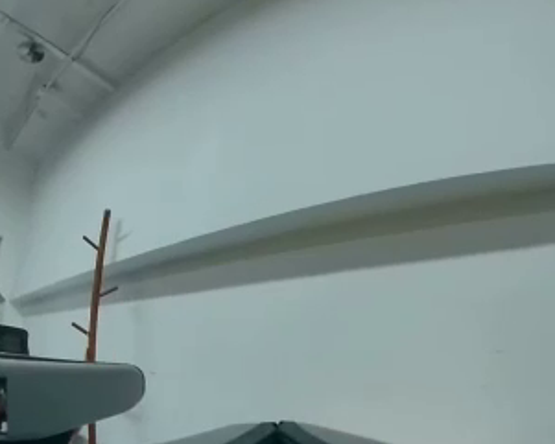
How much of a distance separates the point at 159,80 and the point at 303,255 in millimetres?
1478

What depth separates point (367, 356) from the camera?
662 mm

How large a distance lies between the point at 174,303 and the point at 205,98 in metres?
0.910

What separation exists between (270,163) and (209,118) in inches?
17.73

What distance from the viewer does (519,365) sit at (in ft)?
1.580

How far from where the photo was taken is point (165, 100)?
145.7 centimetres

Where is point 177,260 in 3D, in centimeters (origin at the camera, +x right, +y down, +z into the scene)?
(-42.3, 15.4, 113.9)

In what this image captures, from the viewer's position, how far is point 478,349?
545 millimetres

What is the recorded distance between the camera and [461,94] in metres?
0.676

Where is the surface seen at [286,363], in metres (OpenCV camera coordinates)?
(0.028, 0.421, 0.756)

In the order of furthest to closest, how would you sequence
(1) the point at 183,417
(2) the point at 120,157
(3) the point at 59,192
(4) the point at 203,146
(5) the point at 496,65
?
(3) the point at 59,192
(2) the point at 120,157
(4) the point at 203,146
(1) the point at 183,417
(5) the point at 496,65

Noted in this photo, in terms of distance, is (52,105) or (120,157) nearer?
(120,157)

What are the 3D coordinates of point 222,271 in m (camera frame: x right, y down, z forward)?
(-0.205, 0.179, 1.005)

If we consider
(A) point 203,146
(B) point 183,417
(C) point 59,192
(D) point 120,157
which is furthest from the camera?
(C) point 59,192

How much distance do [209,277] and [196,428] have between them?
0.571 m

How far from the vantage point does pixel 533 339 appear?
489 millimetres

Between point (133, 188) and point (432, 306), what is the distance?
4.281ft

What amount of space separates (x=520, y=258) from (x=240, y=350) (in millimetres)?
870

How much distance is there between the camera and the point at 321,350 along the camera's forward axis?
2.380 feet

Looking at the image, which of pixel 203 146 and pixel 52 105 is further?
pixel 52 105

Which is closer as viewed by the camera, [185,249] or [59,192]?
[185,249]

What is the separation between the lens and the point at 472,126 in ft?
2.063

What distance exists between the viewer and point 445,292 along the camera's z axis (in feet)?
2.102
